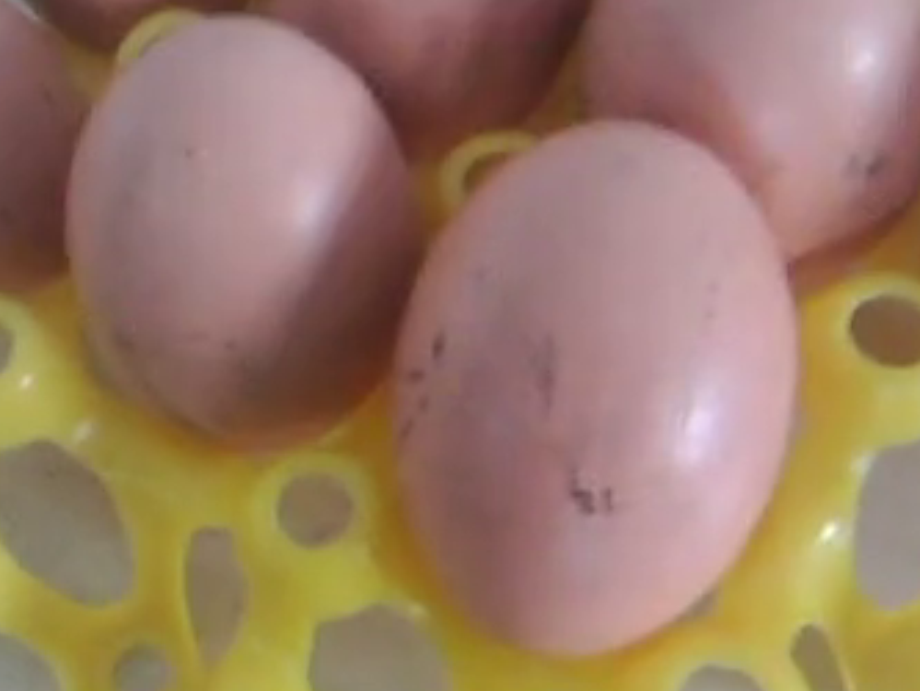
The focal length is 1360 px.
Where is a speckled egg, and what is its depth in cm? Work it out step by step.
Pixel: (598, 385)
Edge pixels: (510, 640), (679, 133)
Apparent span = √((679 − 510)² + (640 − 133)²) = 534 px
Real span ≈ 5.7 cm
Distance from the camera = focal length × real span ÷ apparent span = 1360 × 5.7 ÷ 534 = 14.5 cm
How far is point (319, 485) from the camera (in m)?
0.166
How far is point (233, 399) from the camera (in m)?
0.160
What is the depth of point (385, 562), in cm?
16.0
